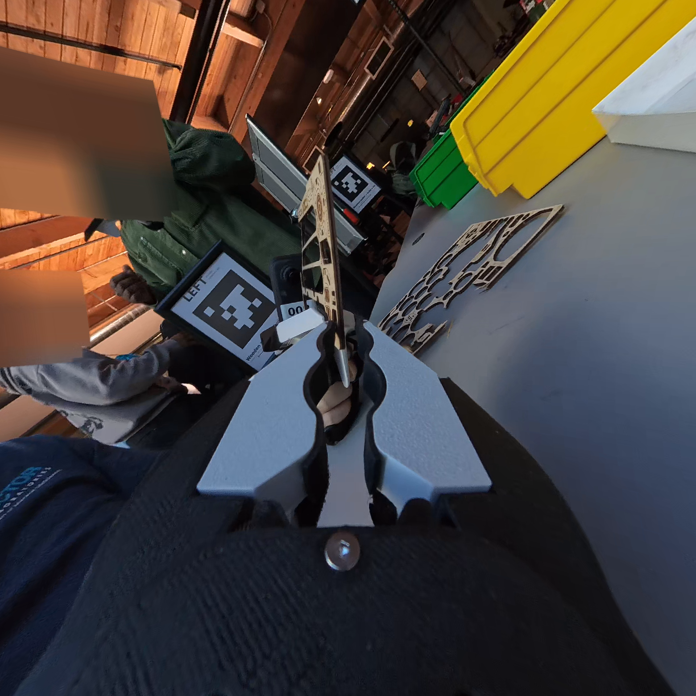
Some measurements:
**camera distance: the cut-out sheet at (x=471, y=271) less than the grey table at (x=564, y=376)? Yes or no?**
No

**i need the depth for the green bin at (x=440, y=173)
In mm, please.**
550 millimetres, roughly.

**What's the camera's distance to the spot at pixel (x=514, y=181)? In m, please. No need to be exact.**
0.29 metres, roughly.

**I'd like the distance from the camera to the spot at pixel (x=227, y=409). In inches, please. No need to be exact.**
Close to 3 inches.

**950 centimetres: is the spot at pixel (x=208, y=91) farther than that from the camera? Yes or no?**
No

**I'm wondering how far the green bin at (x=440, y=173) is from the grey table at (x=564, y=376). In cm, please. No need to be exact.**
About 54 centimetres, straight-line.

